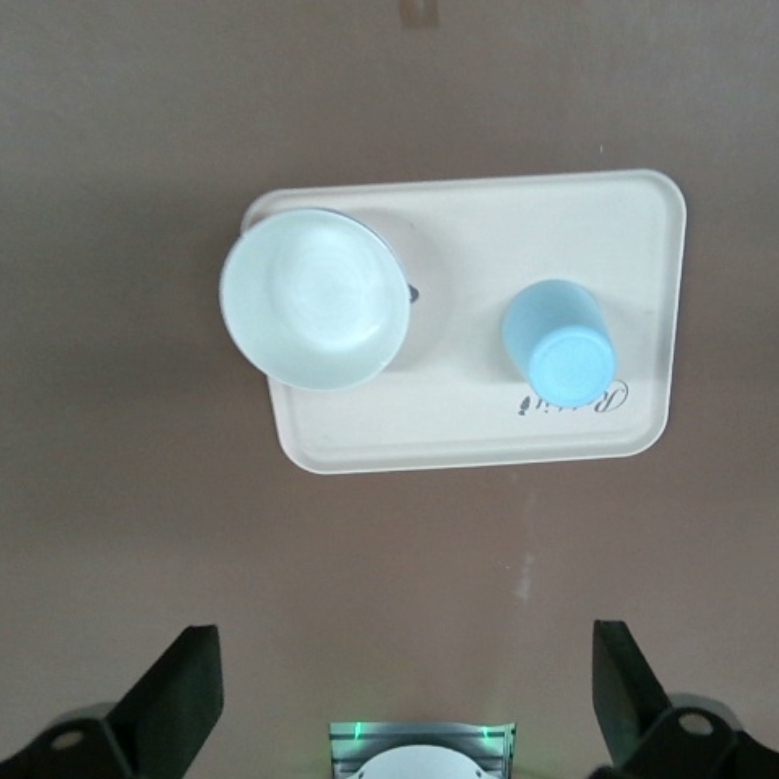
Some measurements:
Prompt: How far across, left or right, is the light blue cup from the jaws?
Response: right 7.5 centimetres

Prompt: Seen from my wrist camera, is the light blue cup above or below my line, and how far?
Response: up 8.2 centimetres

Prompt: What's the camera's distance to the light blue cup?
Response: 39.1 centimetres

